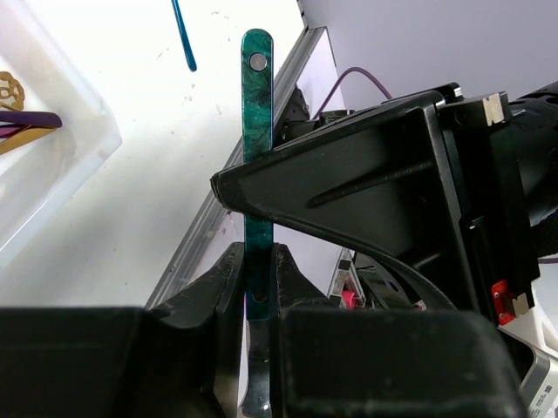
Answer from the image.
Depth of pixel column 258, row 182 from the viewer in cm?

12.5 cm

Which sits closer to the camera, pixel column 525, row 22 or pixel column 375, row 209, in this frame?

pixel column 375, row 209

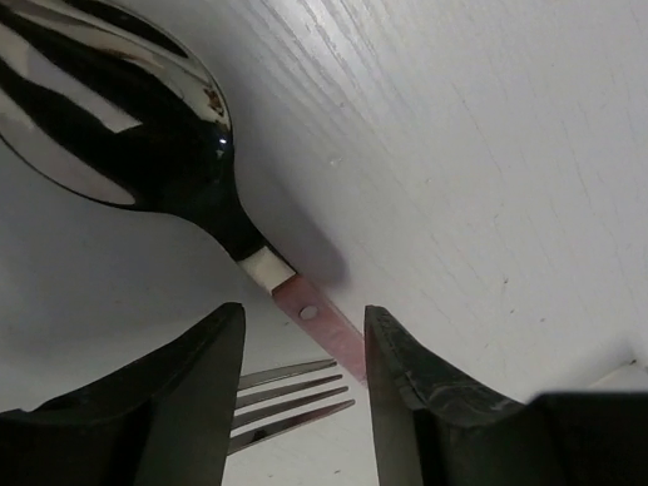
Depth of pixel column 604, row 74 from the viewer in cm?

14.7 cm

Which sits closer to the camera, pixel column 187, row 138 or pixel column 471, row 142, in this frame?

pixel column 187, row 138

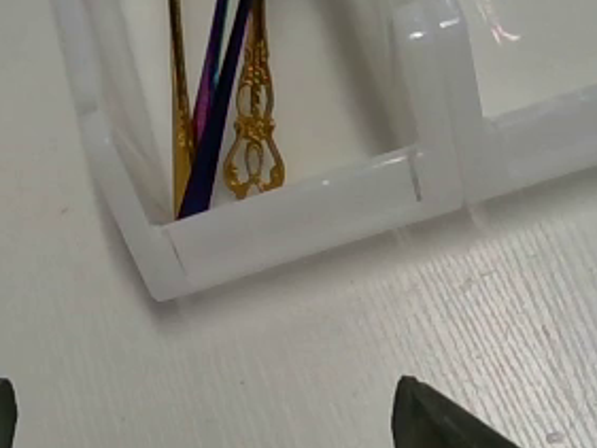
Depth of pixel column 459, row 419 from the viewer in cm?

12.2 cm

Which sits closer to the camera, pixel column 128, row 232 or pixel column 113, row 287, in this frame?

pixel column 128, row 232

